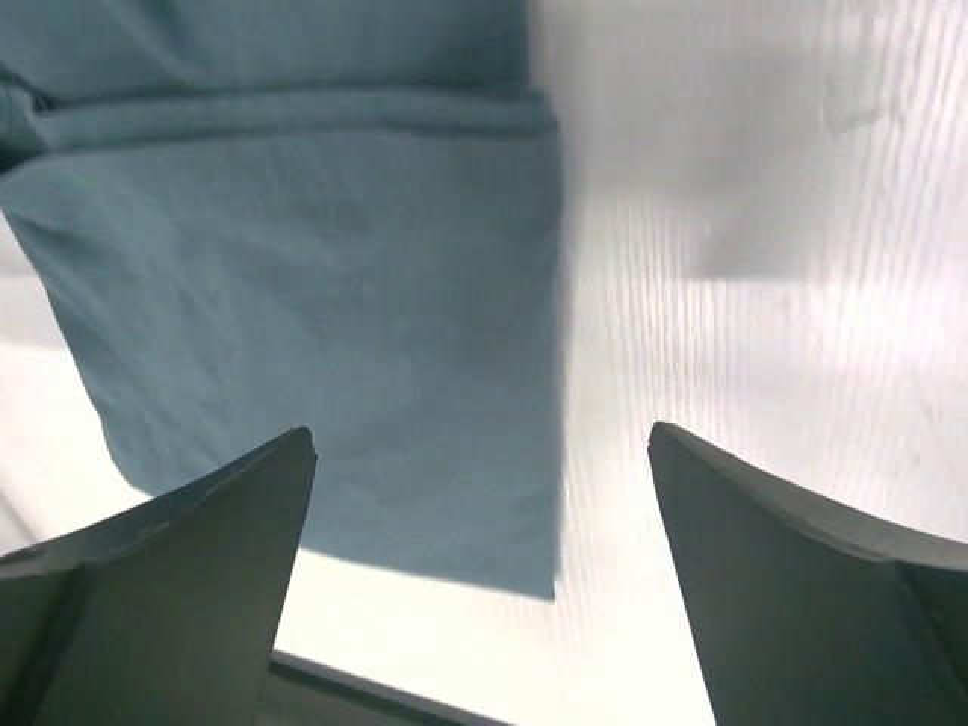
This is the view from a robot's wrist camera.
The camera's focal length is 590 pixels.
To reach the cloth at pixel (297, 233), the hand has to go left.
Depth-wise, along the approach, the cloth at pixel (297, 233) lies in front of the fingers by 9.6 centimetres.
